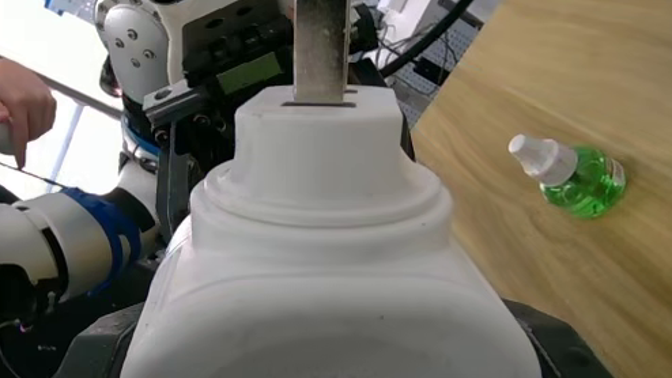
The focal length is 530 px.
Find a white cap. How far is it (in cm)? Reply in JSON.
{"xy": [550, 162], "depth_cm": 32.4}
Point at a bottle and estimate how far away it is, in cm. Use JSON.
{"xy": [580, 180], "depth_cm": 33.4}
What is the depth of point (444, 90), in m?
0.552
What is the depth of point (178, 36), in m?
0.162
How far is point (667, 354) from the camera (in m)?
0.279
